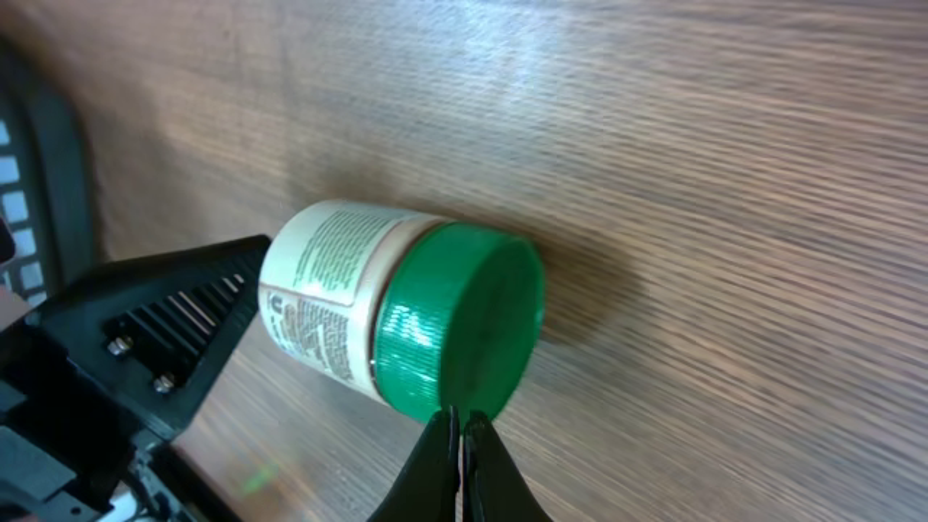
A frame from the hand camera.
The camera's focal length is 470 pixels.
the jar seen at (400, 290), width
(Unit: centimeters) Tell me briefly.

The true width of the jar seen at (400, 290) is 5.9 centimeters.

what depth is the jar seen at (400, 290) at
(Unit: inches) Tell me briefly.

From the viewpoint of this photo, the jar seen at (400, 290) is 5.2 inches away.

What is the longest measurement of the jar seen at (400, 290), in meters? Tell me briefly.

The length of the jar seen at (400, 290) is about 0.095 meters.

